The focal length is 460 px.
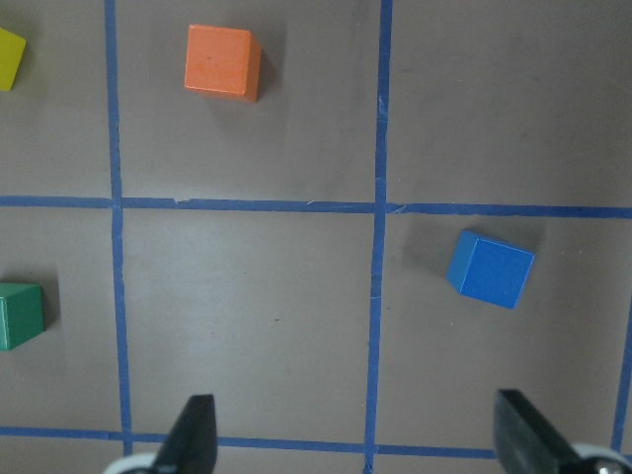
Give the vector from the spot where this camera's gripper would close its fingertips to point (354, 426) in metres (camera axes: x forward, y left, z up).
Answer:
(0.292, -0.021, -0.130)

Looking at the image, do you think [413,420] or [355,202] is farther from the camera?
[413,420]

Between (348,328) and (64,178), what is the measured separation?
0.993ft

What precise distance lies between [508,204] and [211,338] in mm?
305

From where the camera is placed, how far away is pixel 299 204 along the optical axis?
0.421 m

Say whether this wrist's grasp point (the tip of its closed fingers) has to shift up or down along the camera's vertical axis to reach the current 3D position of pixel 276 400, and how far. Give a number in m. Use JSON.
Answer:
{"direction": "down", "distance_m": 0.105}

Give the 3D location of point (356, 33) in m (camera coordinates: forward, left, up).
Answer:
(0.396, -0.030, 0.174)

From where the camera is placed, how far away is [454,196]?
41.3cm

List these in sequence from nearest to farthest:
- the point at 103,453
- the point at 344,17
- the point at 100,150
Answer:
the point at 344,17
the point at 100,150
the point at 103,453

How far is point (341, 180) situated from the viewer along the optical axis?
1.365 feet

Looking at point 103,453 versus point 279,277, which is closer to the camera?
point 279,277

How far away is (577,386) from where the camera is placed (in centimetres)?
43.5

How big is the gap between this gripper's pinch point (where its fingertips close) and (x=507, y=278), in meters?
0.258

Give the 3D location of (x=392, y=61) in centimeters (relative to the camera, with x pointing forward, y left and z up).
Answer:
(39.8, -6.2, 15.0)

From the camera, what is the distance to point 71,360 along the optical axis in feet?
1.494

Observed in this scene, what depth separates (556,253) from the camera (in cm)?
41.6

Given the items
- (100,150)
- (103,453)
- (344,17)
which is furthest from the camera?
(103,453)

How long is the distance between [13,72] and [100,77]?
0.078 m

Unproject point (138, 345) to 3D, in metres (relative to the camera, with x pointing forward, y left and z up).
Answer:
(0.450, 0.180, -0.110)

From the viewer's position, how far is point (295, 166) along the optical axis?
41.6 cm

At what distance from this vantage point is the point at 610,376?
1.417 feet

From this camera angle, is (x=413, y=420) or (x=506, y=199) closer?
(x=506, y=199)

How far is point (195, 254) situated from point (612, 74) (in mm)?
405

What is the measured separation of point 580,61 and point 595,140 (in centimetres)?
6.9

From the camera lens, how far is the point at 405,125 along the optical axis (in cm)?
40.6

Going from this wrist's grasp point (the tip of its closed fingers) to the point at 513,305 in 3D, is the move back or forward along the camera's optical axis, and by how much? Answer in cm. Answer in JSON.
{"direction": "forward", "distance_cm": 21.8}

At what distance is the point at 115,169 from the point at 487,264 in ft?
1.123
